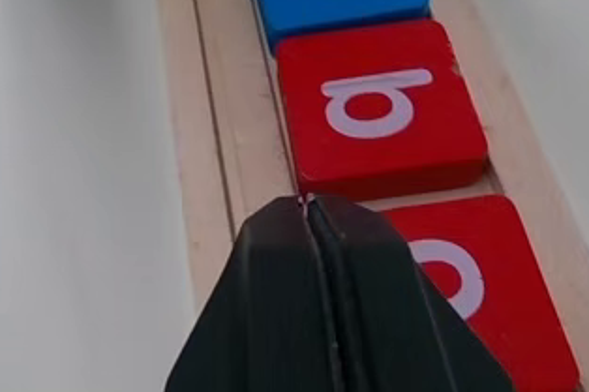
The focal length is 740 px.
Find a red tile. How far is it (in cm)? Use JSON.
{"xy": [469, 244], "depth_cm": 10.4}
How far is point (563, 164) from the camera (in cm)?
13.3
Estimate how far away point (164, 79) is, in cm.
15.0
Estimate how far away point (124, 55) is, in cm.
15.5
